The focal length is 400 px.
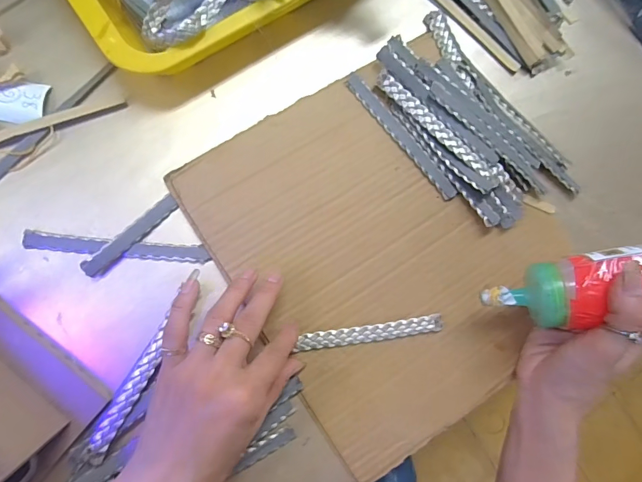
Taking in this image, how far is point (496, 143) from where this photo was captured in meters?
0.336

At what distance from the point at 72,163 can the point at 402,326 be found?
28.6 centimetres

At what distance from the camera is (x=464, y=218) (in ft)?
1.122

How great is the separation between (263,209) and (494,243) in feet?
0.641

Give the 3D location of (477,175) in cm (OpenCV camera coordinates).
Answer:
(12.7, -5.3, 32.8)

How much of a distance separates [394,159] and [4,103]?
1.004 ft

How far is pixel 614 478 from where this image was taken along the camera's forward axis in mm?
1066

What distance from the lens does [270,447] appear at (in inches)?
11.85

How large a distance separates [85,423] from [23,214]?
0.160 meters

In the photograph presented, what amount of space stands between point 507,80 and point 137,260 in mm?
359

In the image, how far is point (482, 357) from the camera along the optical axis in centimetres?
32.7

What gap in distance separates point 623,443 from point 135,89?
1.383 meters

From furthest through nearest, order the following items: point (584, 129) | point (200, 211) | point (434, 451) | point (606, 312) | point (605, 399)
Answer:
point (605, 399) > point (434, 451) > point (584, 129) > point (200, 211) > point (606, 312)

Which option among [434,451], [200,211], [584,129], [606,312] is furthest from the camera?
[434,451]

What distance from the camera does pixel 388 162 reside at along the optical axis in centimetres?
34.0

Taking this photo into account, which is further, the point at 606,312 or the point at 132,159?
the point at 132,159

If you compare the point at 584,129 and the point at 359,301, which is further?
the point at 584,129

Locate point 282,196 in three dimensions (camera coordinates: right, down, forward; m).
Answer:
(-0.031, -0.036, 0.323)

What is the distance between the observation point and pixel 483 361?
0.328m

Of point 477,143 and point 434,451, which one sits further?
point 434,451

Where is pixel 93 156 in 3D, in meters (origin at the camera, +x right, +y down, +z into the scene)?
(-0.177, -0.066, 0.314)

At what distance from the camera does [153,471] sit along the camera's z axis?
233mm

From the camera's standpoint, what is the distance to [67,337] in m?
0.296
